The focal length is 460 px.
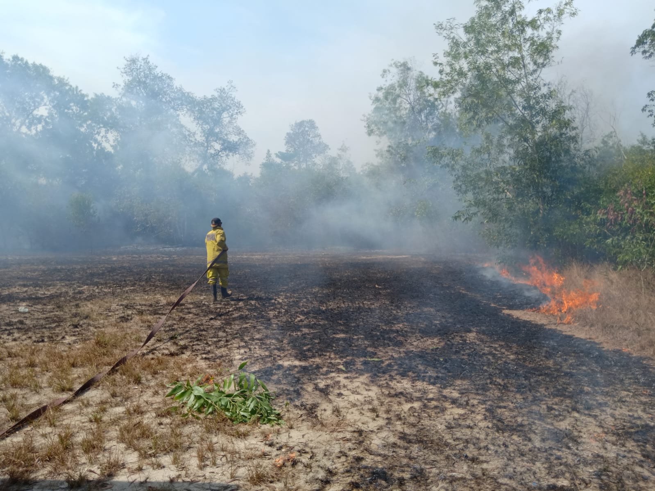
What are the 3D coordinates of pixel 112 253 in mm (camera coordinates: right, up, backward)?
(-13872, -488, -29766)

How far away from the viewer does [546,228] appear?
45.9 ft

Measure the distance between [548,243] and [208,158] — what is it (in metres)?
36.6

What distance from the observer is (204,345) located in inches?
270

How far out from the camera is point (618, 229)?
10.6m

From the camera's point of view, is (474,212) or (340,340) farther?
(474,212)

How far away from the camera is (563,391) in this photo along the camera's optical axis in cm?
502

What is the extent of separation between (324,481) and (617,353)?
17.9 ft

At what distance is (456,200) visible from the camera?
98.2 feet

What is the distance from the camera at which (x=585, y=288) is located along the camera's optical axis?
33.1ft

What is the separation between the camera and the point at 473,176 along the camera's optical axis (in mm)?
16312

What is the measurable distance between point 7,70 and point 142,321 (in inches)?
1543

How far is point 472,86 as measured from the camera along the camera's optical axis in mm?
15578

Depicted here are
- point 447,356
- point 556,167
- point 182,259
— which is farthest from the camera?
point 182,259

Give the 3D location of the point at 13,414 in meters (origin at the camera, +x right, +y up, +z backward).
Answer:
(-2.81, -1.51, -4.14)

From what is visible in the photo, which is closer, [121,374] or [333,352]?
[121,374]

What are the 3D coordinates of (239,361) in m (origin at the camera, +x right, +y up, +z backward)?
(-1.16, -1.53, -6.06)

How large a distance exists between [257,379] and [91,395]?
1694mm

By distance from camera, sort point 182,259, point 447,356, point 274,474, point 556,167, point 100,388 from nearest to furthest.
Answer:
point 274,474 → point 100,388 → point 447,356 → point 556,167 → point 182,259

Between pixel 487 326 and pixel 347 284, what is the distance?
566 centimetres

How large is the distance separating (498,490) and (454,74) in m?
15.0

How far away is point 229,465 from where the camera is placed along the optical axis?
11.2 feet

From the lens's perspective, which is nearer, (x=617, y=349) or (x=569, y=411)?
(x=569, y=411)
